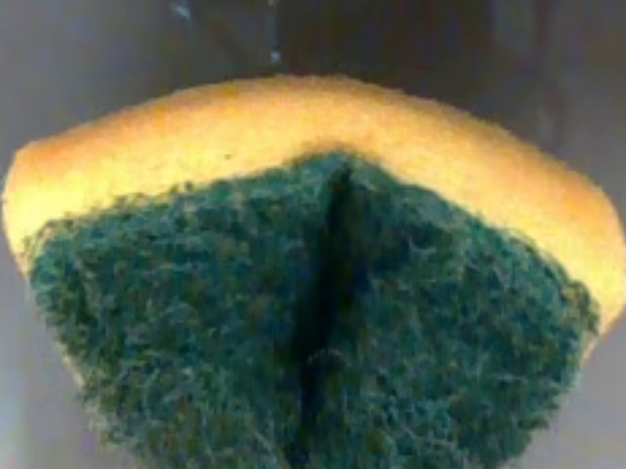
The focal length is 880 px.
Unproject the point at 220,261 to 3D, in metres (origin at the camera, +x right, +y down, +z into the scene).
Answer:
(-0.008, 0.002, 0.078)

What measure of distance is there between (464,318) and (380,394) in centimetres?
1.0

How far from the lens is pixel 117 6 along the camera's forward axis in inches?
4.59

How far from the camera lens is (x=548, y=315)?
80 mm

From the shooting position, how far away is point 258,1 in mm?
115

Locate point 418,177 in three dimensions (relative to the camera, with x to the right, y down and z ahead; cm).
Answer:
(1.0, -0.5, 7.9)

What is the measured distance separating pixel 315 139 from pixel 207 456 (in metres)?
0.029

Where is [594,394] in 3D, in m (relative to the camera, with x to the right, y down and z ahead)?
(0.039, 0.022, 0.125)

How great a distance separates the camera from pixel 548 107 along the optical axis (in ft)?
0.381

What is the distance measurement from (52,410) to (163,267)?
64 millimetres

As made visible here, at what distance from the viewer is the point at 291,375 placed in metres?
0.083

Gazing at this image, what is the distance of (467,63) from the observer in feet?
0.379

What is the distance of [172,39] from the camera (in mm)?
117

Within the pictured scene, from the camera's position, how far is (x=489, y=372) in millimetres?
80

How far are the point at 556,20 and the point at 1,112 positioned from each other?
0.076 metres

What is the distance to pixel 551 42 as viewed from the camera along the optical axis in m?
0.114
